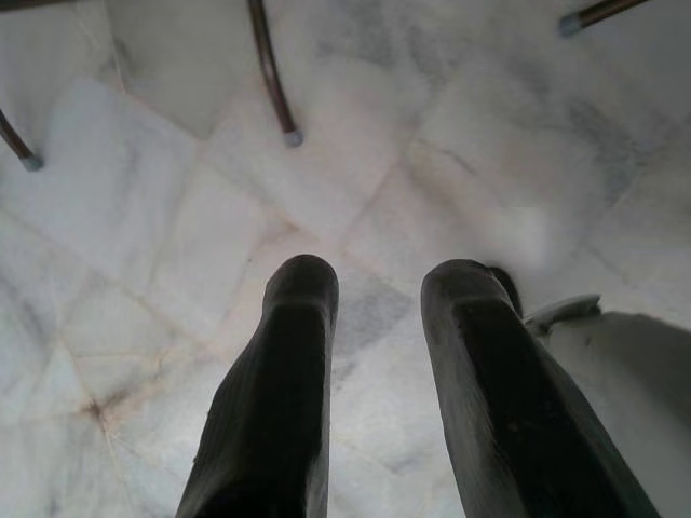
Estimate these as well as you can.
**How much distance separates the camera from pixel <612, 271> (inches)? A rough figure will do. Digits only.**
21

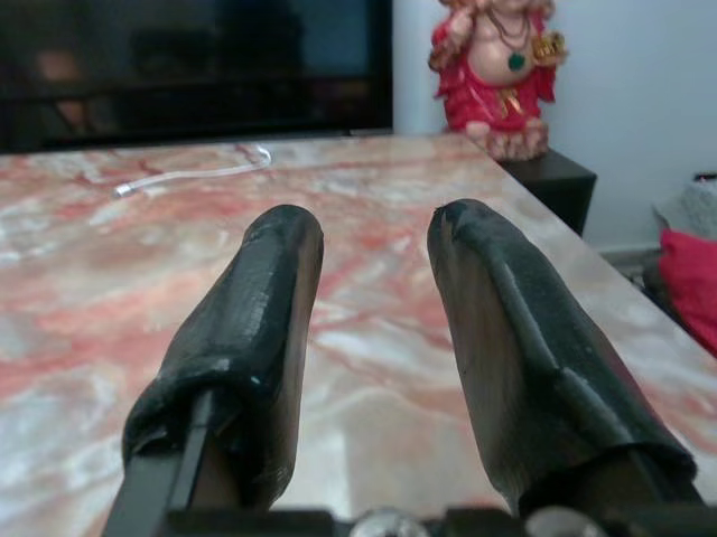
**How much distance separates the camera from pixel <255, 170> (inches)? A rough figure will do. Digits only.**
26

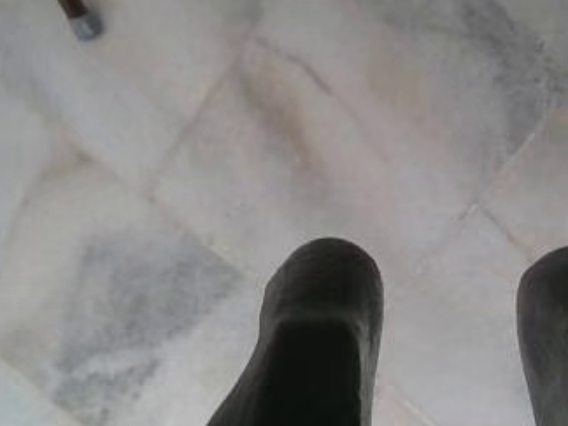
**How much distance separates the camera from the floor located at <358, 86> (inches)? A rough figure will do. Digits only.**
24

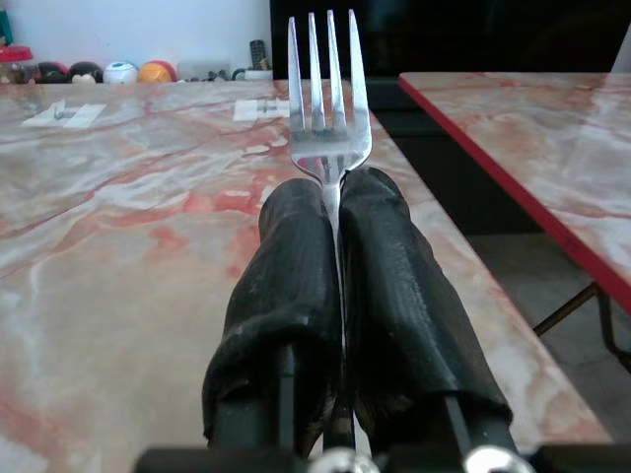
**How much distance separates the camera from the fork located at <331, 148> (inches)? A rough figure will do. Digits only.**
4

